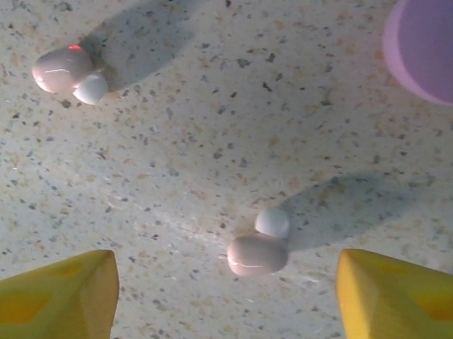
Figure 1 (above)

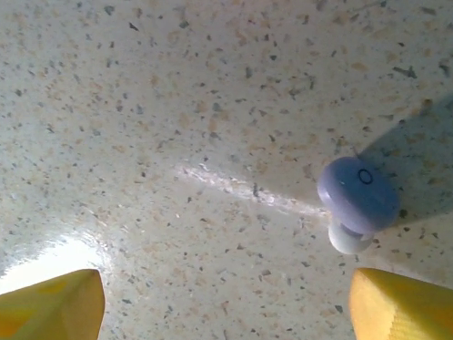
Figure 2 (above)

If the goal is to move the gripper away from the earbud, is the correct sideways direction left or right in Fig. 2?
left

